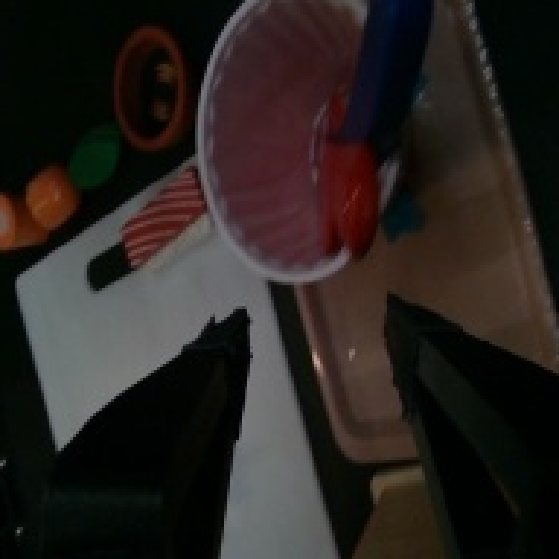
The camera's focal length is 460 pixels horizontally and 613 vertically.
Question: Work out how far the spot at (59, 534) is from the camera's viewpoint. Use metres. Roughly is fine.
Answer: About 0.07 metres.

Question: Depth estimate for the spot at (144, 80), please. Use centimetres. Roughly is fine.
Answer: Close to 36 centimetres.

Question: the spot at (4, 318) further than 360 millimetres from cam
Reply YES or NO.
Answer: YES

